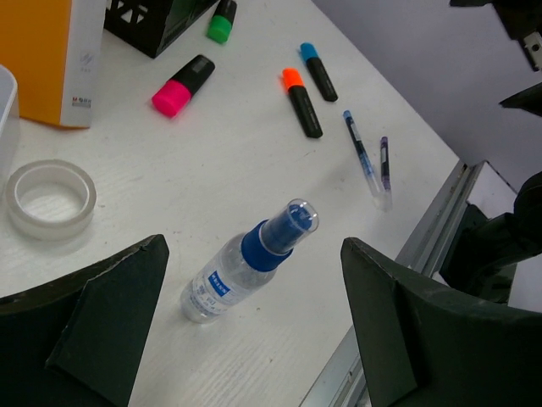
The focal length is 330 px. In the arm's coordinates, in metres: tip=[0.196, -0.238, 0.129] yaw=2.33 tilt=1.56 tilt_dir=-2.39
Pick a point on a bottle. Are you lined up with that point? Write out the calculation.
Bottle: at (246, 264)
Spot straight below the gripper: (220, 277)
Gap right in the picture: about 0.006 m
Gap up in the picture: about 0.001 m
Picture right, in the arm's axes = (cos(yaw), sin(yaw)) = (cos(2.33), sin(2.33)) = (-0.688, 0.725)
Picture up, in the arm's axes = (-sin(yaw), cos(yaw)) = (-0.725, -0.688)
Move = gap right * picture right + gap up * picture up = 0.006 * (-0.688, 0.725) + 0.001 * (-0.725, -0.688) = (-0.005, 0.004) m
Goal = tip + move = (0.196, -0.238) + (-0.005, 0.004) = (0.191, -0.234) m
Distance to move = sqrt((-0.005)^2 + 0.004^2) = 0.006 m
Lined up (within 0.02 m)? 0.006 < 0.02, so yes
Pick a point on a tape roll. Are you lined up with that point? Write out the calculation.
Tape roll: at (57, 171)
Spot straight below the gripper: (220, 277)
Gap right in the picture: about -0.103 m
Gap up in the picture: about 0.076 m
Picture right, in the arm's axes = (cos(yaw), sin(yaw)) = (cos(2.33), sin(2.33)) = (-0.688, 0.725)
Picture up, in the arm's axes = (-sin(yaw), cos(yaw)) = (-0.725, -0.688)
Move = gap right * picture right + gap up * picture up = -0.103 * (-0.688, 0.725) + 0.076 * (-0.725, -0.688) = (0.016, -0.127) m
Goal = tip + move = (0.196, -0.238) + (0.016, -0.127) = (0.212, -0.365) m
Distance to move = sqrt(0.016^2 + (-0.127)^2) = 0.128 m
Lined up (within 0.02 m)? 0.128 >= 0.02, so no
